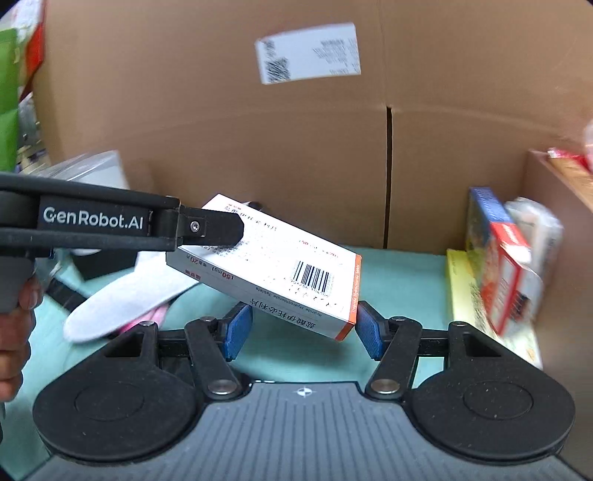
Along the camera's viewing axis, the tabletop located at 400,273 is 9.2 in out.
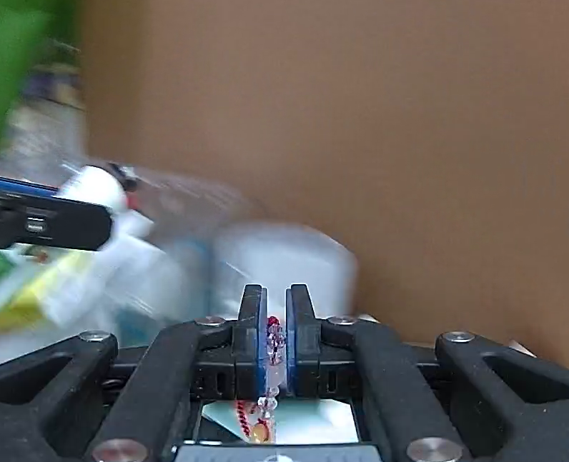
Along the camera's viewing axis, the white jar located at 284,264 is 14.5 in out.
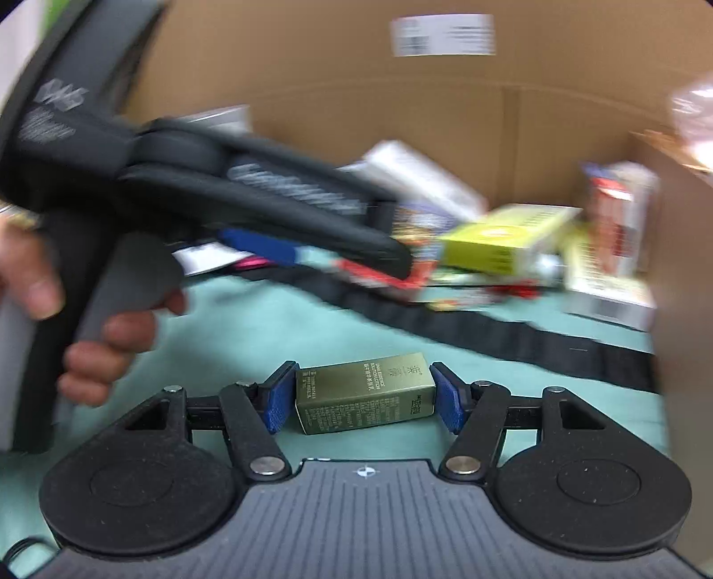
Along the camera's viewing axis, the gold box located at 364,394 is 4.7 in out.
